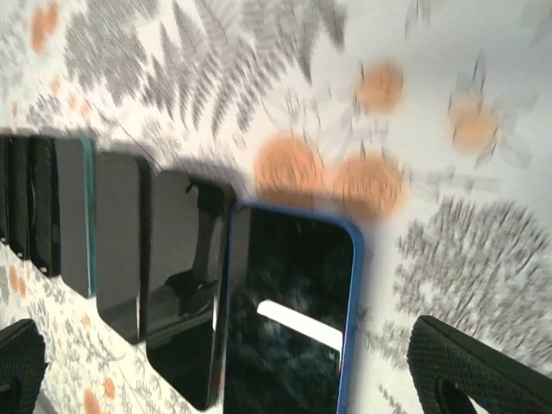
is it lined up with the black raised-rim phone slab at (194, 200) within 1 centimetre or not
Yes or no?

no

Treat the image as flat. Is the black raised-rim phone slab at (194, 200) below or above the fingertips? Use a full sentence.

In the image, the black raised-rim phone slab at (194, 200) is above the fingertips.

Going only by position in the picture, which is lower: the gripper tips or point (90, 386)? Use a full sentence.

In the picture, point (90, 386) appears lower than the gripper tips.

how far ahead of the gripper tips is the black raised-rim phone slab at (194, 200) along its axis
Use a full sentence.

Only counting the approach direction, the black raised-rim phone slab at (194, 200) is forward of the fingertip plane by 12.7 centimetres.

